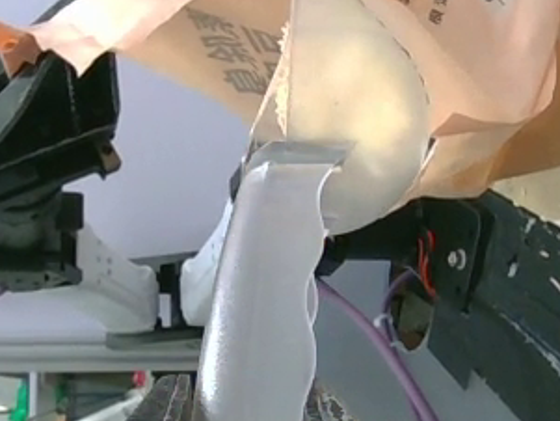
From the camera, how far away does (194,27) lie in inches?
9.90

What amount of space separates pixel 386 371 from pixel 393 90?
43.5 centimetres

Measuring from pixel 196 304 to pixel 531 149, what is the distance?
1.395ft

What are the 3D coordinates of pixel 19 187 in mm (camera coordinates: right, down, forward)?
(-134, -12, 375)

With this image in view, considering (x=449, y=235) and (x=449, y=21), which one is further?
(x=449, y=235)

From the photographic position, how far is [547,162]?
1.033 ft

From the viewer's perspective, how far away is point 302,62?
20.6 centimetres

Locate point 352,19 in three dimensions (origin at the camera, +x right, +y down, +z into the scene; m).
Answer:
(0.020, -0.053, 0.214)

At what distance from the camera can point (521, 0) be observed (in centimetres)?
22.6

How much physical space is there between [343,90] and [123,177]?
619mm

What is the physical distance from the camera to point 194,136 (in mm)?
803

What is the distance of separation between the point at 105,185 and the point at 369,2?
0.62m

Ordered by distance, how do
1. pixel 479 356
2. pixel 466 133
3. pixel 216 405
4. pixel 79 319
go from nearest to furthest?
pixel 216 405 → pixel 466 133 → pixel 479 356 → pixel 79 319

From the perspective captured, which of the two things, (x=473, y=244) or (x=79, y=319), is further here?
(x=79, y=319)

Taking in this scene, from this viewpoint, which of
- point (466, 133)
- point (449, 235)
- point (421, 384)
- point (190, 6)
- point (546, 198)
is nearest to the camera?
point (466, 133)

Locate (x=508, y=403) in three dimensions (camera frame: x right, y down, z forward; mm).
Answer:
(135, 114, 425)

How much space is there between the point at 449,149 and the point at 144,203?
627mm

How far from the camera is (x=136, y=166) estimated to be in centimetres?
79.9

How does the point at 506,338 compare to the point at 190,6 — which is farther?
the point at 506,338

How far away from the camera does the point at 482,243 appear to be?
0.47 meters

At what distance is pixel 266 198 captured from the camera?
0.16 m

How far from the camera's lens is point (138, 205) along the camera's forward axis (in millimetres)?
810

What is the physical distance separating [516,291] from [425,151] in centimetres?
24.6
